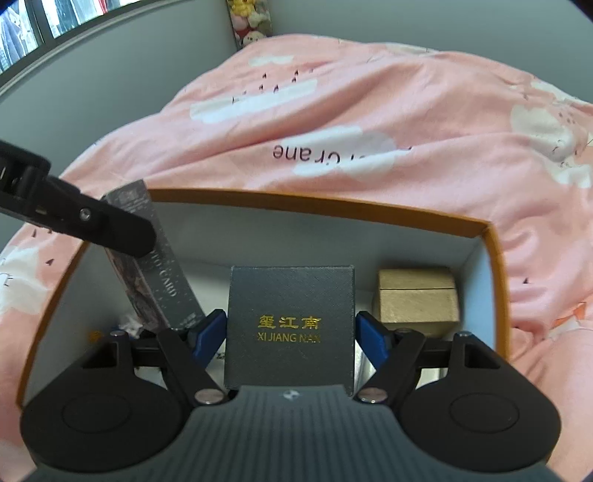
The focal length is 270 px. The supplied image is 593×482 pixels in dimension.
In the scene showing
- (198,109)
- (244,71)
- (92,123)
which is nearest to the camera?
(198,109)

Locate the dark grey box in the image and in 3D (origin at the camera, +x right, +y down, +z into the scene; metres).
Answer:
(291, 326), at (0.000, 0.037, 0.130)

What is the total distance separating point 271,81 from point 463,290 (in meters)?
0.58

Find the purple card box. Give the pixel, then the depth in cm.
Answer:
[155,259], 12.9 cm

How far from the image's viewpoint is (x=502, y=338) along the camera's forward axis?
0.11m

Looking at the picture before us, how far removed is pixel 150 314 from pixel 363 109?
0.34 metres

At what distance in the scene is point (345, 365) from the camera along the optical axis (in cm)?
11.9

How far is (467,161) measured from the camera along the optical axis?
252 millimetres

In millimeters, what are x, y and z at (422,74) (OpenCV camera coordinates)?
(182, -243, 298)

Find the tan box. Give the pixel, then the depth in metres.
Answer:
(416, 300), 0.181 metres

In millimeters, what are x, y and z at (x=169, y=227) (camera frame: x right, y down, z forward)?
(-115, -21, 246)

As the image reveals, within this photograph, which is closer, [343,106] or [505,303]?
[505,303]

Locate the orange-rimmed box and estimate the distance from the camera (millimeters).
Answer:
(493, 259), 137 millimeters

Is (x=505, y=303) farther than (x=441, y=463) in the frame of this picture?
Yes

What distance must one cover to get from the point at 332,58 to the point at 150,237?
26.12 inches

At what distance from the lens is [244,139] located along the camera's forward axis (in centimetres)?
34.6

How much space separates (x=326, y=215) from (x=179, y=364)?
5.35 inches

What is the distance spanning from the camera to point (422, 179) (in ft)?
0.87

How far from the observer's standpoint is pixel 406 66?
0.30 metres

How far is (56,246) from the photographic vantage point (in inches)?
11.78

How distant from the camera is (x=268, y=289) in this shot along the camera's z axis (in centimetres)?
14.0
